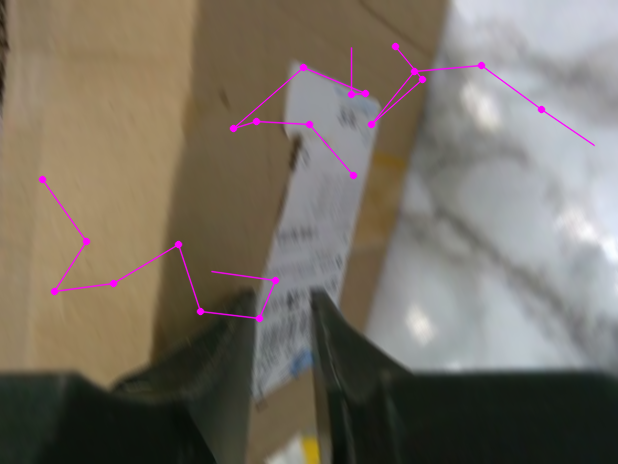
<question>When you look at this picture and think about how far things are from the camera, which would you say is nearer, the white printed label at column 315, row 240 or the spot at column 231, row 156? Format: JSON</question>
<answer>{"result": "spot at column 231, row 156"}</answer>
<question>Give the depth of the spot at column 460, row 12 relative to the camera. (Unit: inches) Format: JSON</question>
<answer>{"result_in": 9.5}</answer>
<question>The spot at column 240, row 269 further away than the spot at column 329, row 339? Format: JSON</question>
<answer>{"result": true}</answer>
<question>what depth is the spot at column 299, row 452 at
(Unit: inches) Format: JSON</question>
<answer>{"result_in": 12.2}</answer>
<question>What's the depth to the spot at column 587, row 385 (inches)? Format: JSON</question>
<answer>{"result_in": 1.4}</answer>
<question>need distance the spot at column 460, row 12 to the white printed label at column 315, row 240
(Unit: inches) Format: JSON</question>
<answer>{"result_in": 6.4}</answer>
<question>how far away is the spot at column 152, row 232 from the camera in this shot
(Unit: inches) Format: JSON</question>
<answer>{"result_in": 4.5}</answer>
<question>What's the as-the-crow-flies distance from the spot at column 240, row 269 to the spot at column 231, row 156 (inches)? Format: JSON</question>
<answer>{"result_in": 1.5}</answer>
